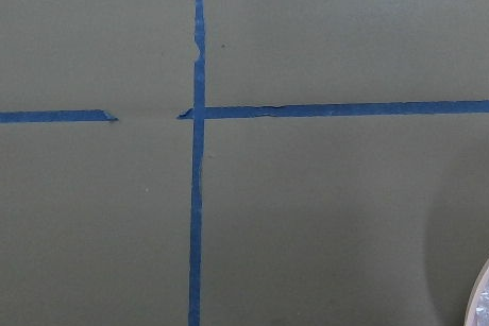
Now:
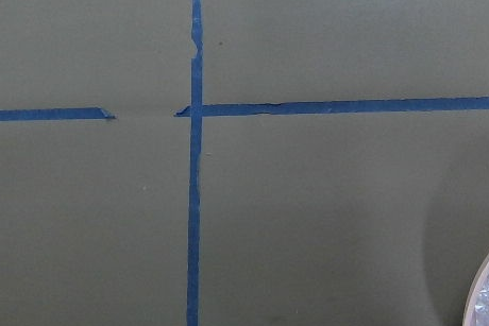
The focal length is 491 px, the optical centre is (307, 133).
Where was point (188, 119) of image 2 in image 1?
[191, 121]
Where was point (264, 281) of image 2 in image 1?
[265, 283]
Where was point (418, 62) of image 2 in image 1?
[420, 65]
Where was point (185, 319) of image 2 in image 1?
[187, 320]
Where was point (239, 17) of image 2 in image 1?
[242, 20]
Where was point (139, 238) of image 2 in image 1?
[141, 240]
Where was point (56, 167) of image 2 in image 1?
[59, 168]
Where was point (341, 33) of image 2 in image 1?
[343, 36]
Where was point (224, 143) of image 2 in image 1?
[227, 146]
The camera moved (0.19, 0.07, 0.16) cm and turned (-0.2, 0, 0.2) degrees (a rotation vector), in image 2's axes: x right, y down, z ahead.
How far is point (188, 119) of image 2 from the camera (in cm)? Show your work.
Match in image 1: (191, 121)
Lens distortion: small
Corrected for the turn = (191, 121) rotated by (0.2, 0, -0.2) degrees = (191, 120)
Parallax in x = 191 − 188 = 3 px, too small to triangulate
Estimated depth ≈ 42.0 cm
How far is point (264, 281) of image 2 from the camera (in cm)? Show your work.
Match in image 1: (265, 283)
Lens distortion: small
Corrected for the turn = (265, 283) rotated by (0.2, 0, -0.2) degrees = (266, 281)
Parallax in x = 266 − 264 = 2 px, too small to triangulate
Estimated depth ≈ 40.2 cm
